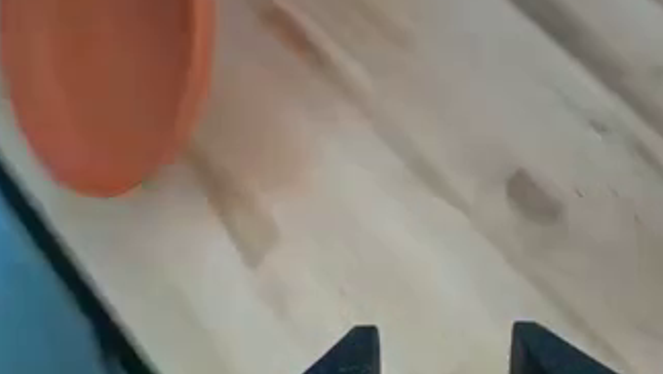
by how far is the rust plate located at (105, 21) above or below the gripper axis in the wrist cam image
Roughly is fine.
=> 0.04 meters up
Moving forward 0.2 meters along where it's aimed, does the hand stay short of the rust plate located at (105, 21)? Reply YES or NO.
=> YES
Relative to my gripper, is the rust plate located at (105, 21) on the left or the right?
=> left
